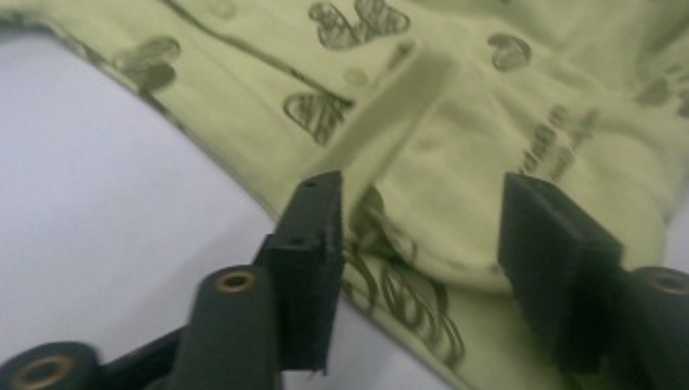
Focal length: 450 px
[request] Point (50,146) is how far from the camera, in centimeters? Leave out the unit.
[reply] 14.3
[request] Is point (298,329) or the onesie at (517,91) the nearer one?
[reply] point (298,329)
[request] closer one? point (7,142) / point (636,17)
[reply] point (7,142)
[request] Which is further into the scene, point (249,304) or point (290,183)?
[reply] point (290,183)
